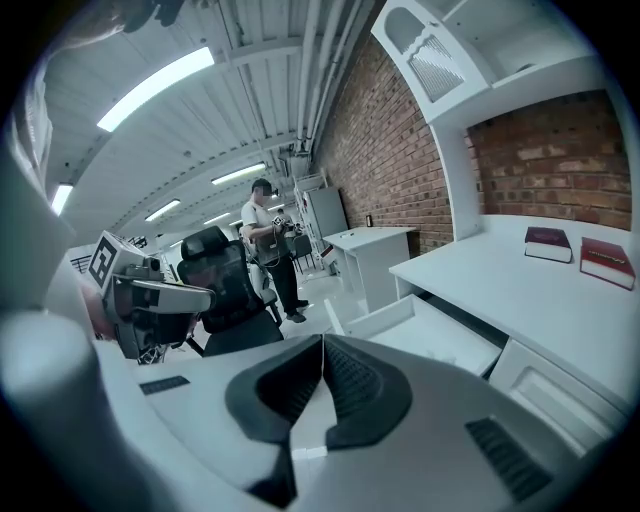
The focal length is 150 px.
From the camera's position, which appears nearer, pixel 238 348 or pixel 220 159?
pixel 238 348

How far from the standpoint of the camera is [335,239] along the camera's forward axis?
5.467 feet

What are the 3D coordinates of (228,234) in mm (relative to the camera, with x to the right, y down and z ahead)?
(-2796, -689, 4009)

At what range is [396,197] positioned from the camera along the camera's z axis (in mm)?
1231

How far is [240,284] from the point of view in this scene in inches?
39.16

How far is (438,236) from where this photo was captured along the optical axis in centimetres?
92.1

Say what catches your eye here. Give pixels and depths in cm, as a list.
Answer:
- drawer (429,329): 40.9 cm

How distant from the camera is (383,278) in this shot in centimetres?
115.2

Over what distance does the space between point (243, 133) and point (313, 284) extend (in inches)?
117.41

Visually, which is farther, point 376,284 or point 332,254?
point 332,254

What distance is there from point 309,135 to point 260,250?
2.21 metres

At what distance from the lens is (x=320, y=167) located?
10.001 ft

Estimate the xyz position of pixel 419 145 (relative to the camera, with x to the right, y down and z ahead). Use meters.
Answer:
(0.659, -0.765, 0.775)

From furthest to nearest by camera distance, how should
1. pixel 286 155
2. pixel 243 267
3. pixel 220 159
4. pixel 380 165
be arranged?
pixel 286 155 → pixel 220 159 → pixel 380 165 → pixel 243 267

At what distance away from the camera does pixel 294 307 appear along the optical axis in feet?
5.90

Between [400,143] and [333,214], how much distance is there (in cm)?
162.3

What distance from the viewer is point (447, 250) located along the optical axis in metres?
0.48

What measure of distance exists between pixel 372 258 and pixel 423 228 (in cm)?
48.4
